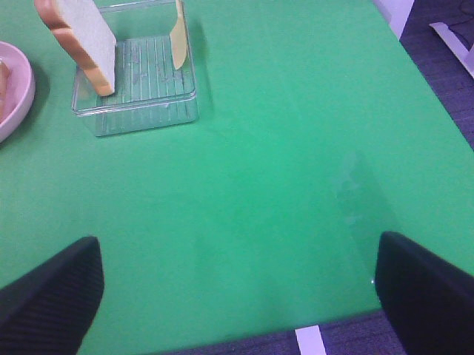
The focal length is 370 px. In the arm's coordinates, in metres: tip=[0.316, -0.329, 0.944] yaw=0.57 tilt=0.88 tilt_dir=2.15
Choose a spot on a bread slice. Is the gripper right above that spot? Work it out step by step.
Bread slice: pixel (76, 22)
Spot straight below the gripper: (235, 328)
Gap right in the image ~ -0.166 m
Gap up in the image ~ 0.294 m
Image right, in the arm's axes = (cos(yaw), sin(yaw)) = (cos(0.57), sin(0.57)) = (0.842, 0.540)
Image up, in the arm's axes = (-sin(yaw), cos(yaw)) = (-0.540, 0.842)
Move = gap right * image right + gap up * image up = -0.166 * (0.842, 0.540) + 0.294 * (-0.540, 0.842) = (-0.299, 0.158) m
New position = tip + move = (0.316, -0.329) + (-0.299, 0.158) = (0.017, -0.171) m
Length of the move = sqrt((-0.299)**2 + 0.158**2) = 0.338 m
Lined up (within 0.02 m)? 0.338 >= 0.02, so no
